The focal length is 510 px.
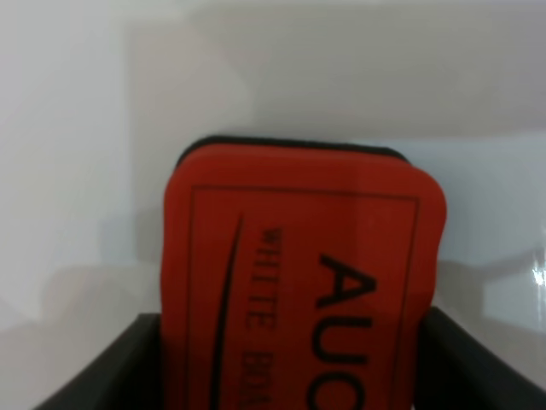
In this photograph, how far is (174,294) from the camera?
0.106 metres

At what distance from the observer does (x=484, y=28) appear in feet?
0.385

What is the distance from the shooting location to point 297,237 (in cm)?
10.5

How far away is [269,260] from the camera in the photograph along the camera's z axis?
106 millimetres

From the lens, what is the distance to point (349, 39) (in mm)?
117

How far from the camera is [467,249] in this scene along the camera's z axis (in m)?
0.132

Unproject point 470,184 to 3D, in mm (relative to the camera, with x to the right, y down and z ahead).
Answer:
(49, -6, 127)

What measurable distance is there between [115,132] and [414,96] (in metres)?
0.072

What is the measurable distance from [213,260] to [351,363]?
37mm

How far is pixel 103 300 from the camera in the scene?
0.138 meters

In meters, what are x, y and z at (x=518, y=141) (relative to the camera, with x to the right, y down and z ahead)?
(0.059, -0.016, 0.125)

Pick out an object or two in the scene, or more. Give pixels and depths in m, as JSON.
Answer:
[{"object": "eraser", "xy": [299, 283], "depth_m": 0.107}]

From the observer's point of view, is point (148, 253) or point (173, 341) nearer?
point (173, 341)

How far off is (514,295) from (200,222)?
88 millimetres

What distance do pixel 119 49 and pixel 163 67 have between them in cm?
1.1

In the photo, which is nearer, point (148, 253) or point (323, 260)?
point (323, 260)

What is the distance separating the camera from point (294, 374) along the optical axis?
11.1cm
